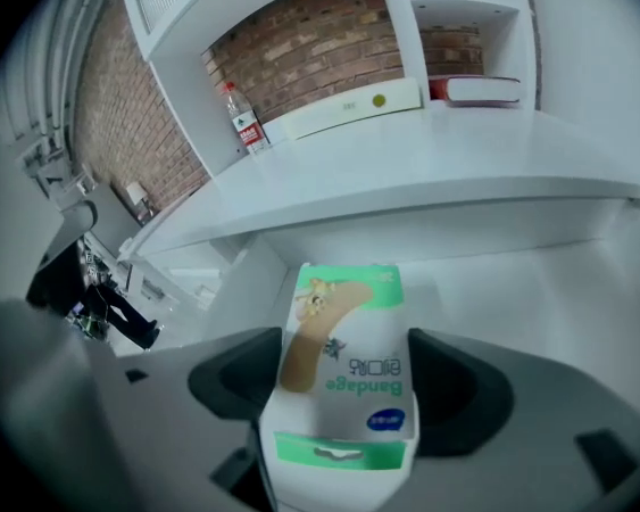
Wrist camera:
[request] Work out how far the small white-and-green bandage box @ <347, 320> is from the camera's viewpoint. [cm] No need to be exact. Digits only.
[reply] 9
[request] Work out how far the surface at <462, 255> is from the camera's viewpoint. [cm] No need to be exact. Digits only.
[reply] 16
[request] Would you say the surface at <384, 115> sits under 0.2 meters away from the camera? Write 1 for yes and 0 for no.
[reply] 0
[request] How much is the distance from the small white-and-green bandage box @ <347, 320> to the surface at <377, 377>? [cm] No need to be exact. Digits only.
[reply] 3
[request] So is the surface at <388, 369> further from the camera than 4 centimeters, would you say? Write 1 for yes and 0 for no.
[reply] 1
